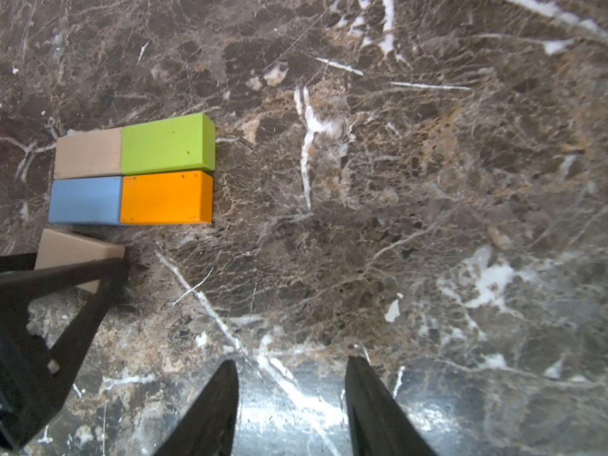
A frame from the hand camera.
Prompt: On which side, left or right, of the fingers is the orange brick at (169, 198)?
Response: left

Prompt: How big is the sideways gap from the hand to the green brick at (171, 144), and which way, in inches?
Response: left by 3.0

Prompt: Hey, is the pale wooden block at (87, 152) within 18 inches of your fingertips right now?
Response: yep

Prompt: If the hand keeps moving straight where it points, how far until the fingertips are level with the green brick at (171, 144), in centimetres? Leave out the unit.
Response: 9.9

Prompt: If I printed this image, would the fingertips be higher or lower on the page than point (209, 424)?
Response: higher

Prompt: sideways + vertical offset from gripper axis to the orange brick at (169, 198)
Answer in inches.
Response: left by 3.0, then up by 1.3

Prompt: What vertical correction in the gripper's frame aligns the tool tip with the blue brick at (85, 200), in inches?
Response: up by 1.0

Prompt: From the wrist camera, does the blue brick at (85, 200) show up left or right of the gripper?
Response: left

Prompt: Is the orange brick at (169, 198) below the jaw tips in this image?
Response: nope

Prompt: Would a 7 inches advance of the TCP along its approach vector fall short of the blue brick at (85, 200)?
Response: nope

